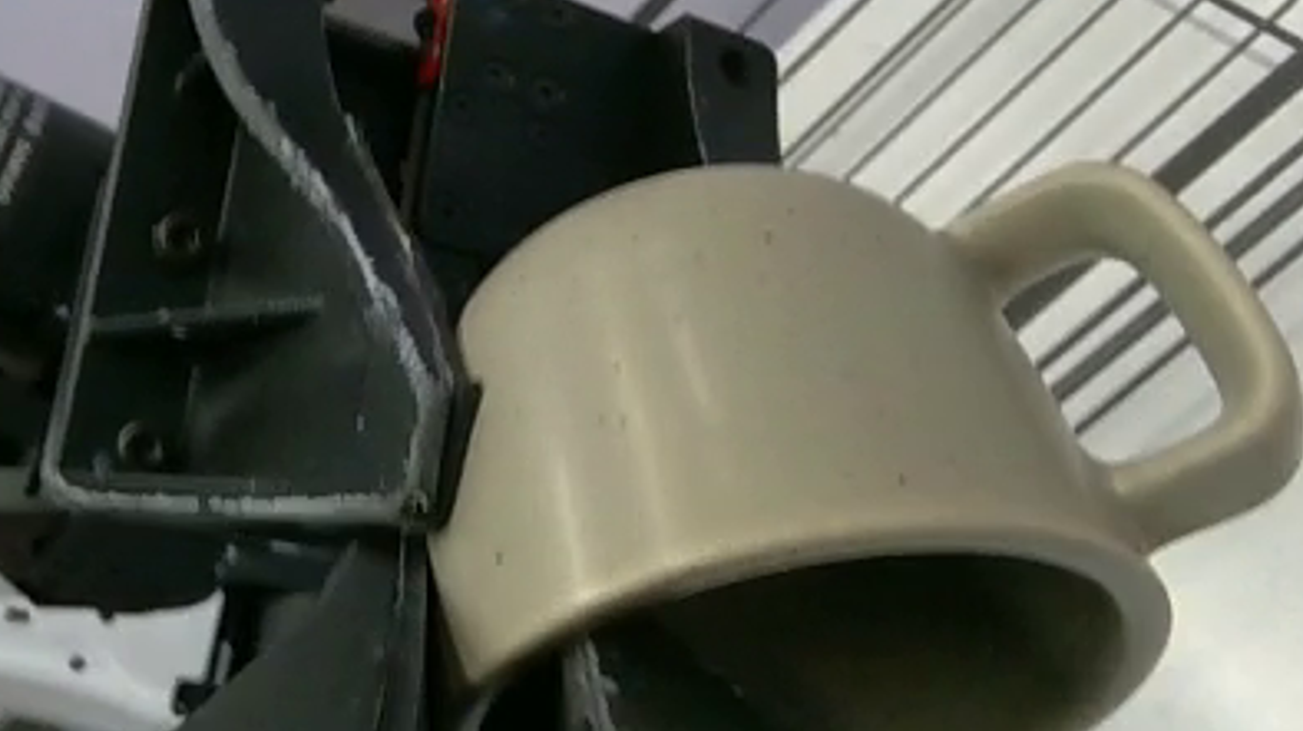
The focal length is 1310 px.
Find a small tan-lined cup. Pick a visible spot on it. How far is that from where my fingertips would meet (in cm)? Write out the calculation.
Where the fingertips would meet: pixel (493, 504), depth ≈ 14.9 cm
Small tan-lined cup: pixel (768, 428), depth ≈ 10.8 cm
Forward = object depth − fingertip depth = 10.8 − 14.9 = -4.1 cm
Right of the fingertips ≈ 2.3 cm
Down from the fingertips ≈ -1.1 cm
Total distance = √(forward² + right² + down²) = √((-4.1)² + 2.3² + (-1.1)²) = 4.8 cm
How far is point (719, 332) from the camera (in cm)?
11.5
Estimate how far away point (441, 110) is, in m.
0.214
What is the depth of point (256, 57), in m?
0.167
